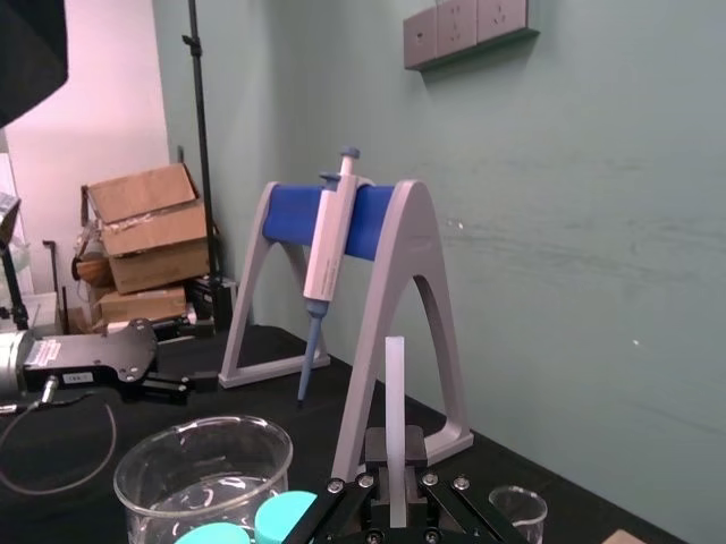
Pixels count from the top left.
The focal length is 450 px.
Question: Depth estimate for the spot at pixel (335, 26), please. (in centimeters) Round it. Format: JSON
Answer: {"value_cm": 105}

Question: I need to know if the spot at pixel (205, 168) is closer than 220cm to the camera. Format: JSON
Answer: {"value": true}

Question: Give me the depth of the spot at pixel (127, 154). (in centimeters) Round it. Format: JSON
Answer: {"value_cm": 233}

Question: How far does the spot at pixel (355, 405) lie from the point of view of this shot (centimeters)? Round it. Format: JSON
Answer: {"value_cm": 38}

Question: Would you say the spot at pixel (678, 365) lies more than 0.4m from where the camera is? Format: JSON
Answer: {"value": true}

